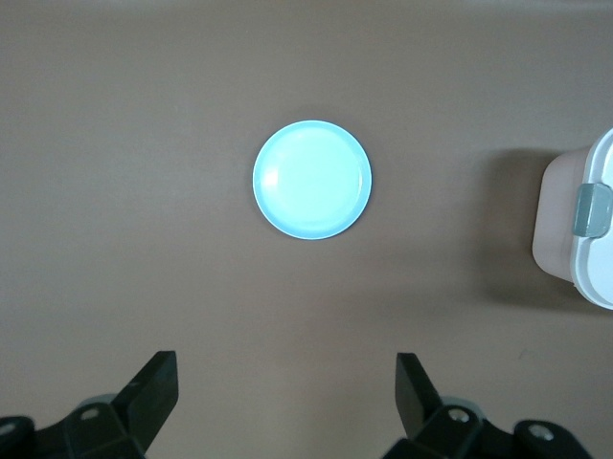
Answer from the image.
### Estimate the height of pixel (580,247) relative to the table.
15.0 cm

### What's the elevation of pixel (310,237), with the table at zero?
1.9 cm

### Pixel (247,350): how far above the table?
0.0 cm

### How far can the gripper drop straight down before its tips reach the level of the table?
44.5 cm

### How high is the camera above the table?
60.5 cm

